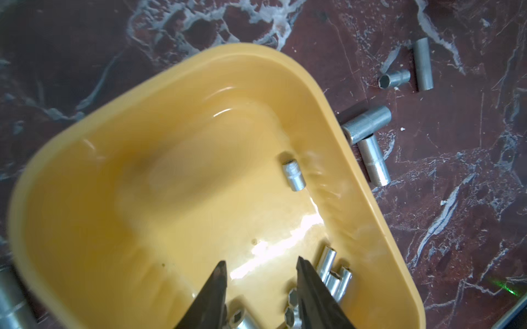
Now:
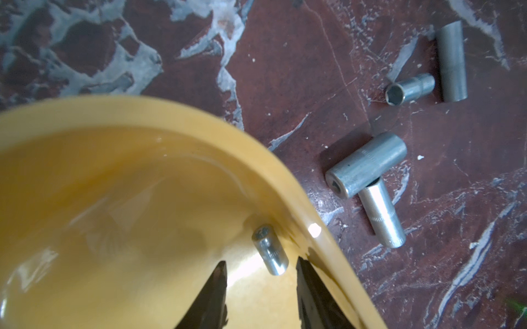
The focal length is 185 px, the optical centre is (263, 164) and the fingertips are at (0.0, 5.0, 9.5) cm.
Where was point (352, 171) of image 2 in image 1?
[355, 125]
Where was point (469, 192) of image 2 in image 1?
[438, 160]
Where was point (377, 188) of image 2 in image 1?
[371, 140]
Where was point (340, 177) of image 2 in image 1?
[348, 128]
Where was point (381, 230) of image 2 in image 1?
[373, 172]
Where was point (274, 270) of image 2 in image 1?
[297, 185]
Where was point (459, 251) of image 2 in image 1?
[433, 206]
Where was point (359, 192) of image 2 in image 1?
[359, 141]
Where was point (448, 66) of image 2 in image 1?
[420, 66]
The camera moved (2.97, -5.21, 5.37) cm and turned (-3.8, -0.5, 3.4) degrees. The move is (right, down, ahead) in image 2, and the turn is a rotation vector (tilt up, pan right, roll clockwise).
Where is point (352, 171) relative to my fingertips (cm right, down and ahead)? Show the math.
Match in image 1: (355, 125)
Lens distortion: small
Corrected for the turn = (355, 125) rotated by (3.8, 0.5, -3.4) degrees = (356, 106)
Parallax in y = 106 - 171 = -65 px
Pixels from centre = 106 - 164 = -58 px
Depth = (focal length × move down - pixels from centre × move ahead) / parallax = (185 × (-5.21) - (-58) × 5.37) / (-65) = (-963.85 - (-311.46)) / (-65) = -652.39 / (-65) = 10.0 cm
Right of the camera = (x - centre x) × depth / focal length = (352 - 263) × 10.0 / 185 = 4.8 cm
Down from the camera = (y - centre y) × depth / focal length = (171 - 164) × 10.0 / 185 = 0.4 cm
From the fingertips = (right, down, depth) - fingertips = (4.8, 0.4, 10.0) - (0.0, 5.0, 9.5) = (4.8, -4.6, 0.5) cm
Between the fingers? no
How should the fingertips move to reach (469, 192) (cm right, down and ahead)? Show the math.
Match in image 1: (438, 160)
Lens distortion: small
Corrected for the turn = (438, 160) rotated by (3.8, 0.5, -3.4) degrees = (441, 137)
Parallax in y = 137 - 192 = -55 px
Pixels from centre = 137 - 164 = -27 px
Depth = (focal length × move down - pixels from centre × move ahead) / parallax = (185 × (-5.21) - (-27) × 5.37) / (-55) = (-963.85 - (-144.99)) / (-55) = -818.86 / (-55) = 14.9 cm
Right of the camera ≈ 16.7 cm
Down from the camera ≈ 2.1 cm
From the fingertips = (right, down, depth) - fingertips = (16.7, 2.1, 14.9) - (0.0, 5.0, 9.5) = (16.7, -2.9, 5.4) cm
Between the fingers? no
